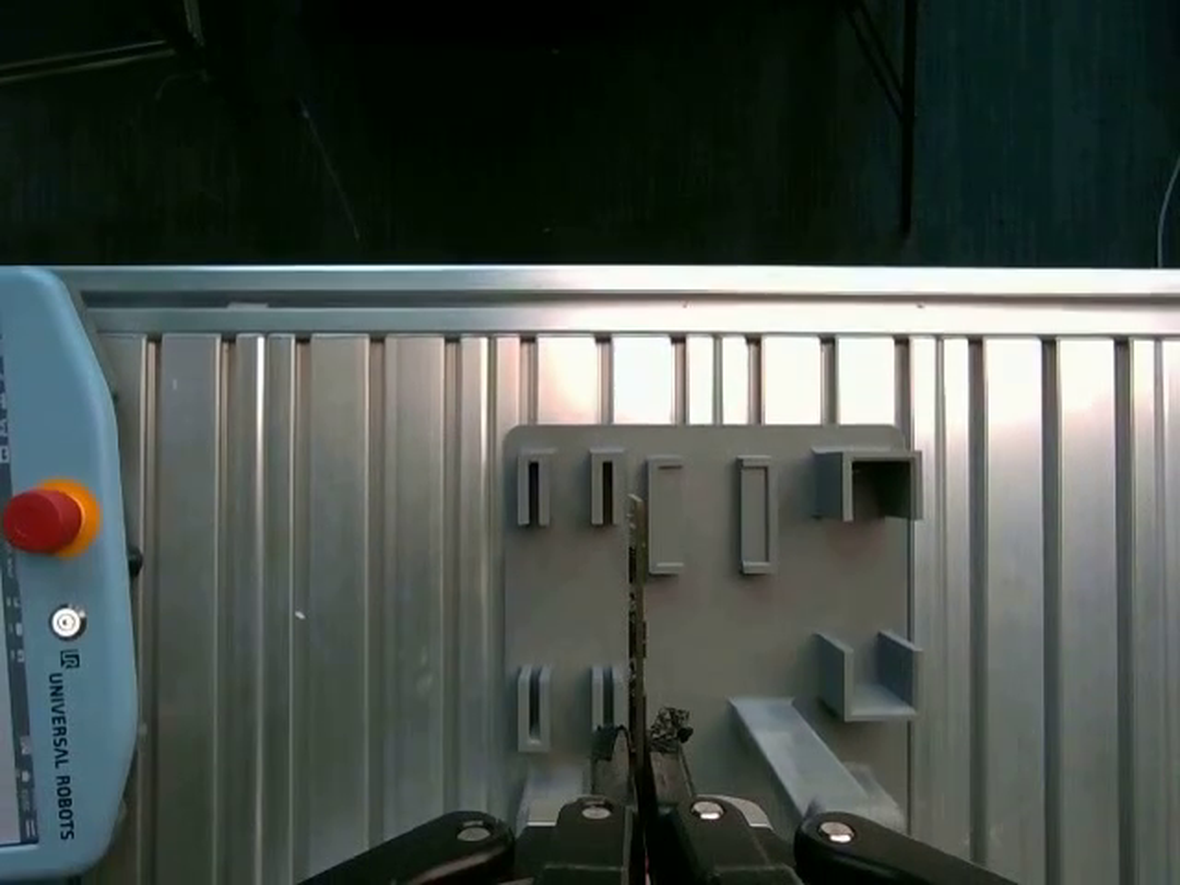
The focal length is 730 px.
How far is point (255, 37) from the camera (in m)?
1.200
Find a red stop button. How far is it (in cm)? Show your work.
Location: (43, 517)
Opposite edges: (42, 489), (42, 552)
Apparent span = 552 - 489 = 63 px
True span ~ 2.8 cm
Distance from the camera = focal length * true span / apparent span = 730 * 2.8 / 63 = 32.4 cm
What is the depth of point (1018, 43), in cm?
123.1
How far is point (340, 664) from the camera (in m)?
0.380
